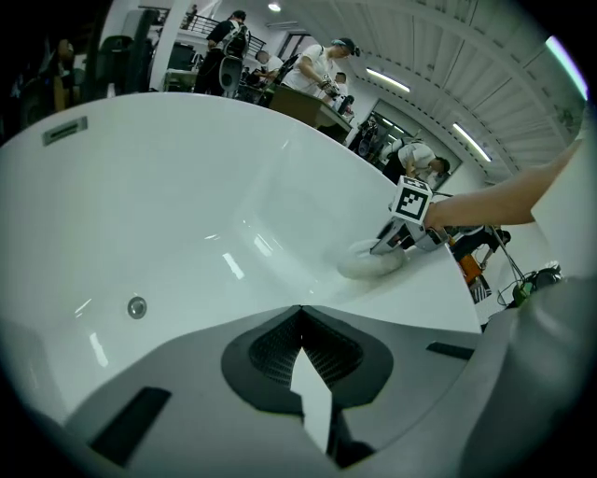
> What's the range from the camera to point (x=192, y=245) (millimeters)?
About 422 millimeters
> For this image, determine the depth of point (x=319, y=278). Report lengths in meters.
About 0.556 meters
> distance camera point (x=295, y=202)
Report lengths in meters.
About 0.535 meters
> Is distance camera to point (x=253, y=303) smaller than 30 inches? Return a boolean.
True
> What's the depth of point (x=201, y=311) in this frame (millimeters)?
About 342 millimeters
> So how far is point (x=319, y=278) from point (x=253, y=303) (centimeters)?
About 27.1 centimeters
